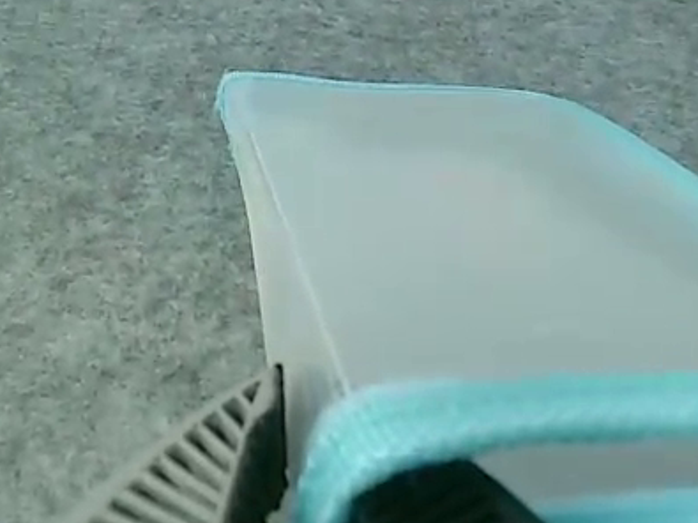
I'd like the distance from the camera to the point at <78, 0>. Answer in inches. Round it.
13 in
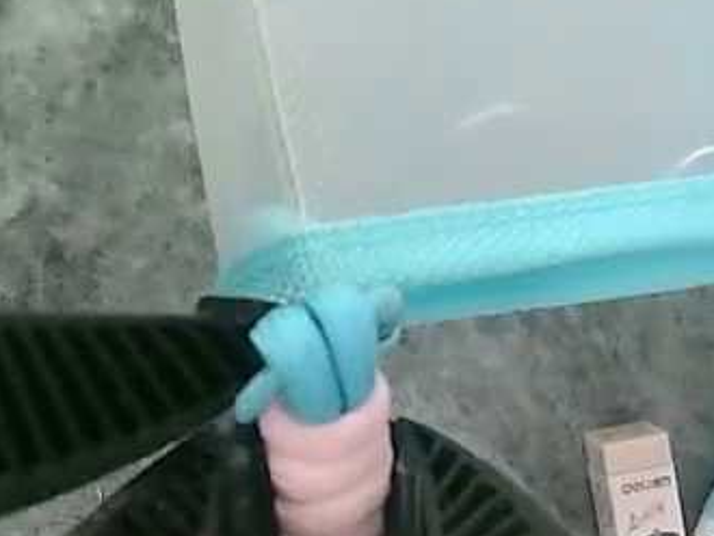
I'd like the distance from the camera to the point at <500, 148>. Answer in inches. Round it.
9 in
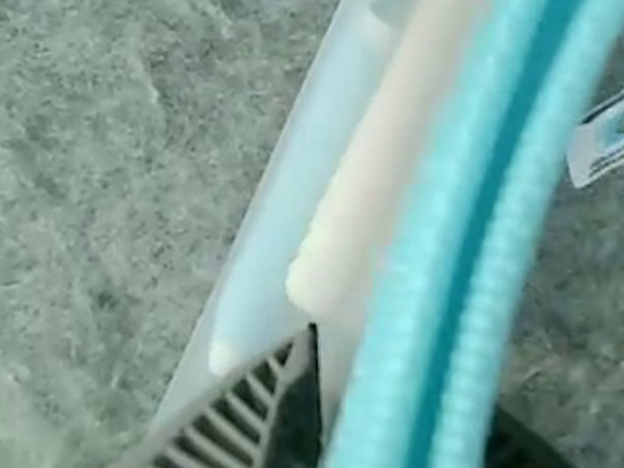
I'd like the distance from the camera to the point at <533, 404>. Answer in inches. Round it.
7 in
